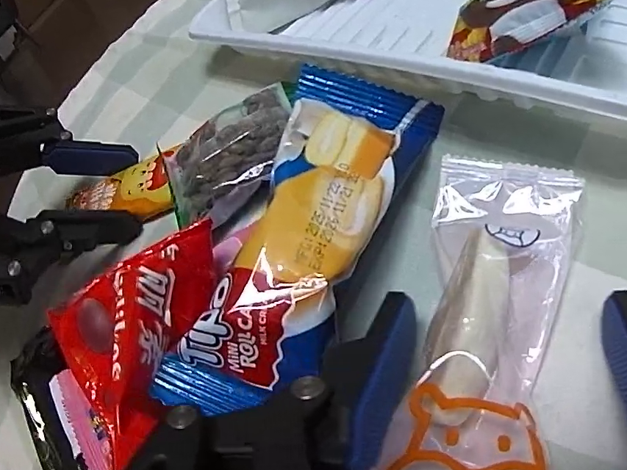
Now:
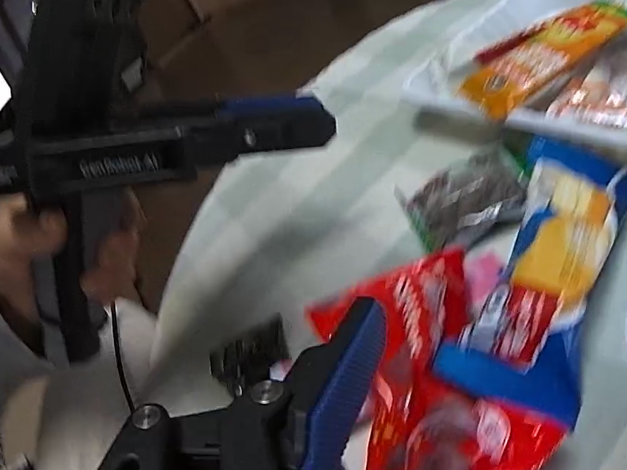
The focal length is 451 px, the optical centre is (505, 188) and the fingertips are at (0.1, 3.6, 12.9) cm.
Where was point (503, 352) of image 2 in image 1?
[232, 365]
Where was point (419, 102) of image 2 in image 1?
[210, 38]
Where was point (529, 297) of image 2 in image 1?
[255, 287]
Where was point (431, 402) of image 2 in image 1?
[139, 438]
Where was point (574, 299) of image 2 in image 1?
[316, 287]
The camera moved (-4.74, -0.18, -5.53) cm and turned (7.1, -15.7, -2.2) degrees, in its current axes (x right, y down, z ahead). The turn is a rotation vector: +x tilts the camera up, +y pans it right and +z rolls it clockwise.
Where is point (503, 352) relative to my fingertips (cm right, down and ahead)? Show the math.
Match in image 1: (232, 365)
Lens distortion: too large to triangulate
Depth ≈ 16.2 cm
Right of the camera ≈ -0.1 cm
Down from the camera ≈ 6.2 cm
From the fingertips = (right, down, depth) − fingertips = (-0.1, 6.2, 16.2) − (0.1, 3.6, 12.9) = (-0.2, 2.6, 3.3) cm
Between the fingers? no
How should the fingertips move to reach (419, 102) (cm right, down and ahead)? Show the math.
Match in image 1: (210, 38)
Lens distortion: too large to triangulate
Depth ≈ 31.7 cm
Right of the camera ≈ -6.2 cm
Down from the camera ≈ -6.2 cm
From the fingertips = (right, down, depth) − fingertips = (-6.2, -6.2, 31.7) − (0.1, 3.6, 12.9) = (-6.3, -9.8, 18.8) cm
Between the fingers? no
